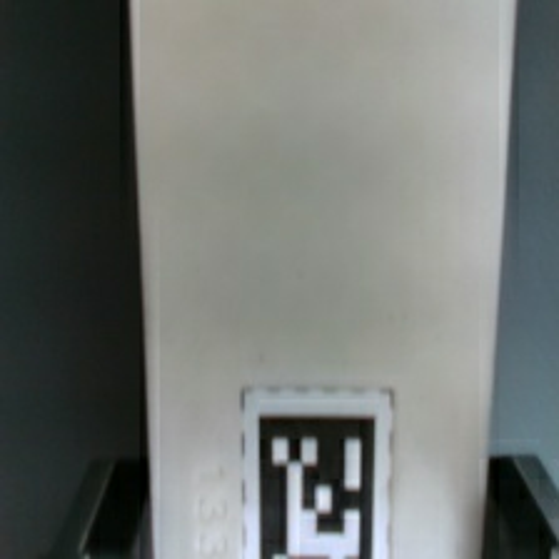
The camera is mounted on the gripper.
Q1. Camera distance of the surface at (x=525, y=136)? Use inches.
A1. 4.7 inches.

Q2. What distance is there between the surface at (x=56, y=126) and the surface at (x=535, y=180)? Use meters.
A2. Roughly 0.146 meters.

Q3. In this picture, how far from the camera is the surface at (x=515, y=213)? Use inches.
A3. Around 4.8 inches.

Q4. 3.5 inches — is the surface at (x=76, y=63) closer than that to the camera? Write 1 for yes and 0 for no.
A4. 0

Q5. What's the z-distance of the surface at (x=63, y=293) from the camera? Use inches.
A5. Looks like 5.0 inches.

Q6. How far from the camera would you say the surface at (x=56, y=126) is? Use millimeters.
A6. Depth: 119 millimeters.

